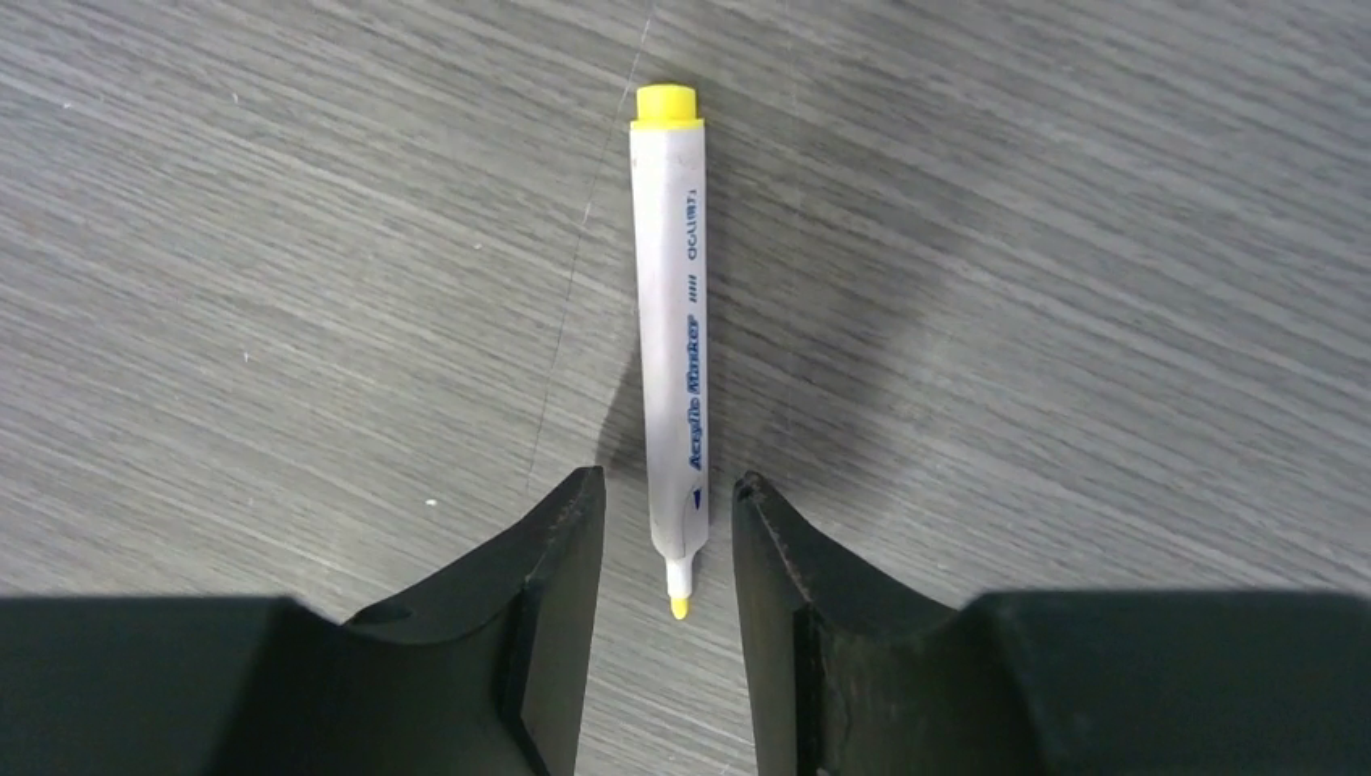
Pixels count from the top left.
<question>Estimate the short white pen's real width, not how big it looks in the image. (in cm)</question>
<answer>1.2 cm.</answer>
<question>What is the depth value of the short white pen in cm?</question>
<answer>11.6 cm.</answer>
